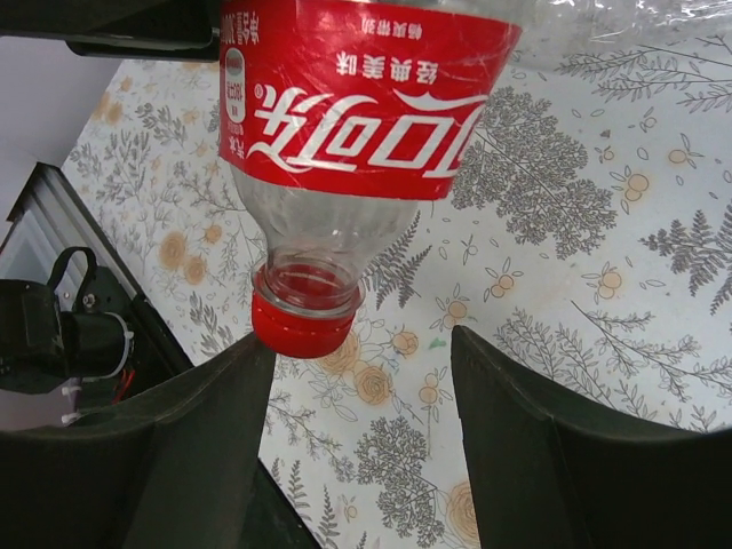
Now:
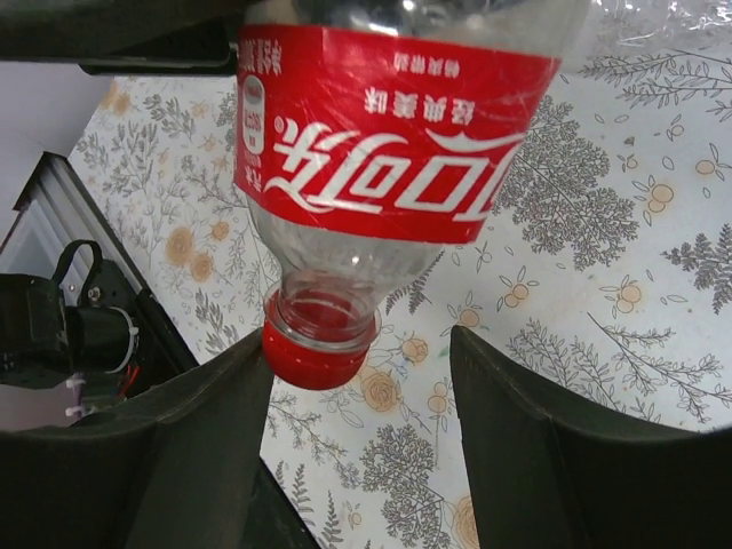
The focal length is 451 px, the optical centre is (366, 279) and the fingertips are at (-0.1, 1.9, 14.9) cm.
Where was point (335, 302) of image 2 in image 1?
[320, 274]
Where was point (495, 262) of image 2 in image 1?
[481, 254]
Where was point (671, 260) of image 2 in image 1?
[649, 246]
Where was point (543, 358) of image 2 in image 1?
[530, 346]
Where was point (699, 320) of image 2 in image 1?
[677, 303]
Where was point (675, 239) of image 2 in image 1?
[651, 226]
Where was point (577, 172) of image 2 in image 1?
[556, 165]
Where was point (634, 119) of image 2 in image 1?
[609, 113]
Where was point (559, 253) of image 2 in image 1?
[542, 243]
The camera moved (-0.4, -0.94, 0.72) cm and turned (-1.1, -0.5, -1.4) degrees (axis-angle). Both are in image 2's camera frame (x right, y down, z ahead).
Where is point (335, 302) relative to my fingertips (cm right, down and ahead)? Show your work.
Match in image 1: (320, 274)
Lens distortion: small
With the camera's turn undone = (320, 274) rotated by (1.1, 0.5, 1.4) degrees = (324, 264)
Disparity in y = 264 - 302 = -38 px
Pixels from centre = 264 - 279 = -15 px
Depth = (focal length * move down - pixels from centre * move ahead) / disparity = (451 * (-0.94) - (-15) * 0.72) / (-38) = (-423.94 - (-10.8)) / (-38) = -413.14 / (-38) = 10.9 cm
Right of the camera = (x - centre x) * depth / focal length = (335 - 366) * 10.9 / 451 = -0.7 cm
Down from the camera = (y - centre y) * depth / focal length = (302 - 279) * 10.9 / 451 = 0.6 cm
Offset = (right, down, depth) - fingertips = (-0.7, 0.6, 10.9) - (-0.1, 1.9, 14.9) = (-0.6, -1.3, -4.0) cm
If I closed now, would that point be between the fingertips? no
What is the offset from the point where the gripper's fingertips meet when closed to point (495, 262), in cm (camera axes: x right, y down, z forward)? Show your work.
Match in image 1: (481, 254)
Lens distortion: small
With the camera's turn undone = (481, 254) rotated by (1.1, 0.5, 1.4) degrees = (486, 248)
Disparity in y = 248 - 262 = -14 px
Pixels from centre = 248 - 279 = -31 px
Depth = (focal length * move down - pixels from centre * move ahead) / disparity = (451 * (-0.94) - (-31) * 0.72) / (-14) = (-423.94 - (-22.32)) / (-14) = -401.62 / (-14) = 28.7 cm
Right of the camera = (x - centre x) * depth / focal length = (495 - 366) * 28.7 / 451 = 8.2 cm
Down from the camera = (y - centre y) * depth / focal length = (262 - 279) * 28.7 / 451 = -1.1 cm
Offset = (right, down, depth) - fingertips = (8.2, -1.1, 28.7) - (-0.1, 1.9, 14.9) = (8.3, -3.0, 13.8) cm
If I closed now, would that point be between the fingertips? no
